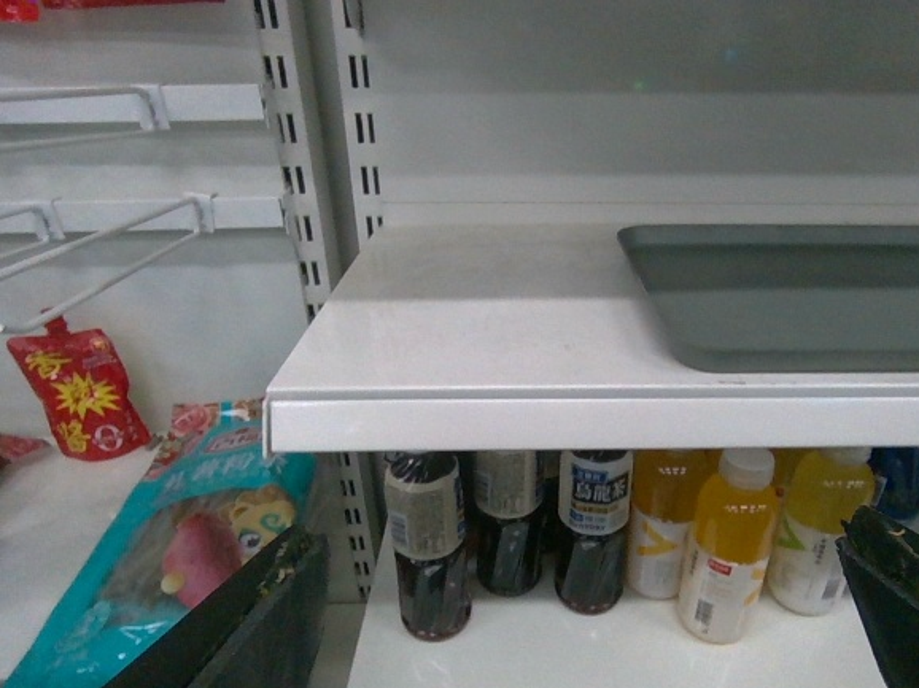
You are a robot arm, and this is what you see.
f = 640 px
Length of the red snack pouch seen at column 72, row 390 (longest side)? -> ~15.7 centimetres
narrower than 6 centimetres, the red snack pouch seen at column 72, row 390? True or false? -> False
Please give distance of the red snack pouch seen at column 72, row 390 from the blue-green bag seen at column 177, row 542. -> ~26.9 centimetres
